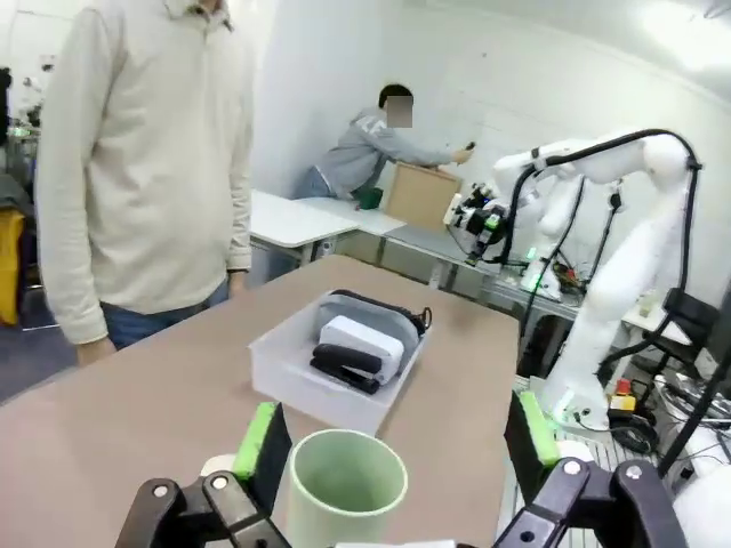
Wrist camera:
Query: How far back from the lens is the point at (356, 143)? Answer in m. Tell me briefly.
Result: Looks like 2.257 metres.
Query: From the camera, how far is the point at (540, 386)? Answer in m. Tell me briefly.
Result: Roughly 1.020 metres from the viewpoint.
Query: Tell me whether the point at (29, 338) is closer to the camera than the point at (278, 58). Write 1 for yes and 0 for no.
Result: 1
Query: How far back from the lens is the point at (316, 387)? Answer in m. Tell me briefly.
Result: Roughly 0.527 metres.
